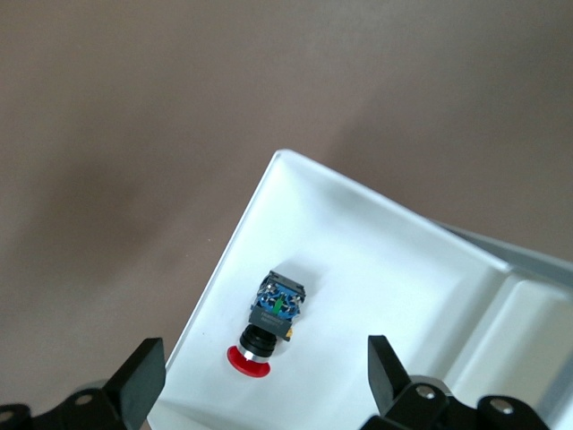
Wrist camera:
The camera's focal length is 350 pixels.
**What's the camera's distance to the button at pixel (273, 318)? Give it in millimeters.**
~276 millimeters

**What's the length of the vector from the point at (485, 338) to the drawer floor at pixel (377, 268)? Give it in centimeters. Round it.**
~12 centimeters

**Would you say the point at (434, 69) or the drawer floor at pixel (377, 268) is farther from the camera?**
the point at (434, 69)

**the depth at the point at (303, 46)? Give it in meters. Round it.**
~0.40 meters

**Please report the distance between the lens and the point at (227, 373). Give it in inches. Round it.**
~12 inches

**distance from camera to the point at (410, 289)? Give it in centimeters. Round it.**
~30 centimeters

